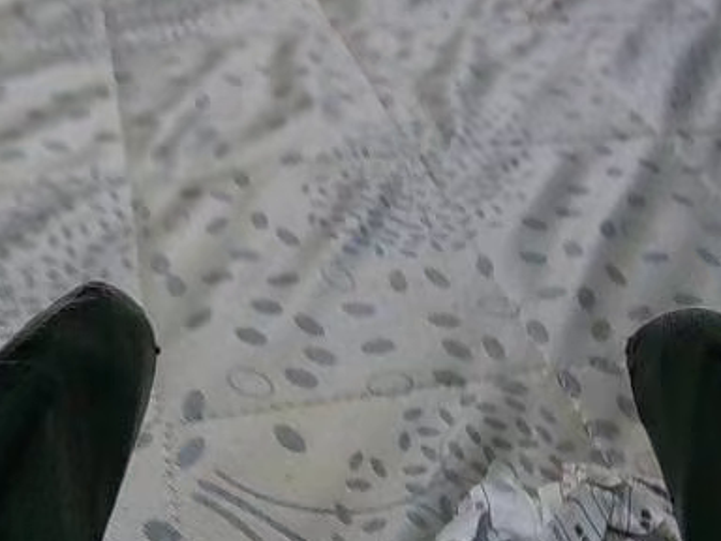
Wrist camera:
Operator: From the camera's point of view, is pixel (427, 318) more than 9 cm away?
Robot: yes
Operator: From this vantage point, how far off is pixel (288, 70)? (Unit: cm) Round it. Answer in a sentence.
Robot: The camera is 31 cm from pixel (288, 70).
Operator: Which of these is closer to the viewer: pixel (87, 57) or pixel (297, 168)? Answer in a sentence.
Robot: Pixel (297, 168) is nearer.
